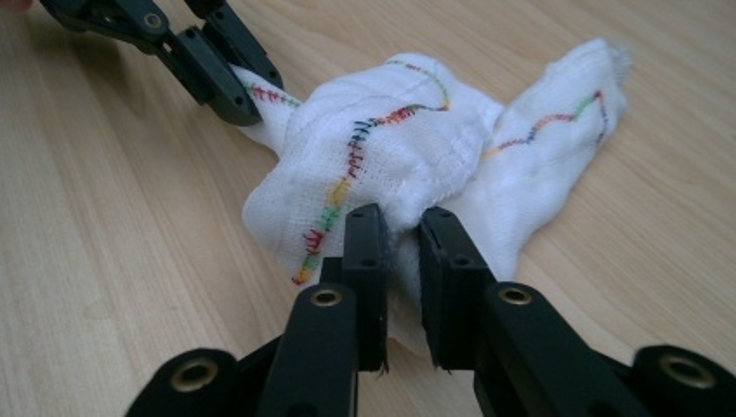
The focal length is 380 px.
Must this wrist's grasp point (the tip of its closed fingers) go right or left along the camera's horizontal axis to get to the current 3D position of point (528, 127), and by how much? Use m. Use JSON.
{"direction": "right", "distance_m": 0.070}

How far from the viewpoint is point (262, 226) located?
105 millimetres

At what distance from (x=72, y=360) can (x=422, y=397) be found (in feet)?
0.40

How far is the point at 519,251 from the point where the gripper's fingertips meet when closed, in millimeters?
84

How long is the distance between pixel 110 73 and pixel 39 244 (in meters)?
0.10

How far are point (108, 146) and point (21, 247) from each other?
0.183ft

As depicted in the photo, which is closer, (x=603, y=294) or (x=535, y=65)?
(x=603, y=294)

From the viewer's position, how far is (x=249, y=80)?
0.15m

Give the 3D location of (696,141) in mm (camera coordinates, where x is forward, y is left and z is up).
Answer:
(222, -196, 40)

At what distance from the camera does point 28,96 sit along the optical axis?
19.0 cm

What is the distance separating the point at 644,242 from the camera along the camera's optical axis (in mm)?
180

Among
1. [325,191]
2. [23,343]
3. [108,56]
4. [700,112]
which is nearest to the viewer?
[325,191]

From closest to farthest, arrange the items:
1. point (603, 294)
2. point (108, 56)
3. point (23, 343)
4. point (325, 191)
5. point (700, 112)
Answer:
point (325, 191), point (23, 343), point (603, 294), point (108, 56), point (700, 112)

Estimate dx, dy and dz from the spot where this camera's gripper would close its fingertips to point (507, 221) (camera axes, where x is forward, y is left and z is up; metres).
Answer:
(0.050, -0.052, 0.003)

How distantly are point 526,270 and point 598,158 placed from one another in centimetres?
8.9

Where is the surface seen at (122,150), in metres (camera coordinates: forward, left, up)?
(0.178, 0.116, 0.028)

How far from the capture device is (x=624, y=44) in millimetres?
271

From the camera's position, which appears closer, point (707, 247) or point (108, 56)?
point (707, 247)

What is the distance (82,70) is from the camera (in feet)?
0.67

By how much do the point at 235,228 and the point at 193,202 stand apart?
2.4 centimetres

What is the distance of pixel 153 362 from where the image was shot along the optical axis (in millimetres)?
131

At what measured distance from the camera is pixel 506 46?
0.26 metres

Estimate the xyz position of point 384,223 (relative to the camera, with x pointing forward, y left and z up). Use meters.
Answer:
(0.100, -0.005, -0.004)

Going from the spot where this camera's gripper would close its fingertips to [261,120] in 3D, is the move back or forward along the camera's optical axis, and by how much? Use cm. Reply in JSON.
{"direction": "forward", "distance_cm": 4.1}

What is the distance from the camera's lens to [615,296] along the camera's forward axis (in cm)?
16.3

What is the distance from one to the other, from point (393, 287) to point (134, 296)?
104mm

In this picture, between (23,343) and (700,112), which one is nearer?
(23,343)
